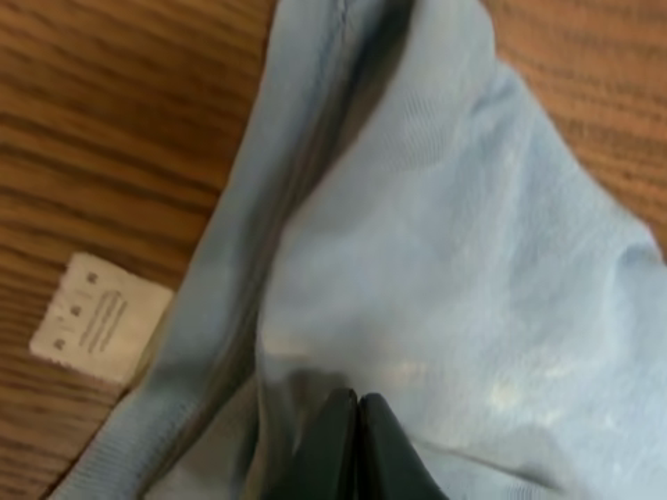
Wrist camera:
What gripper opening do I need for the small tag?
2.3 centimeters
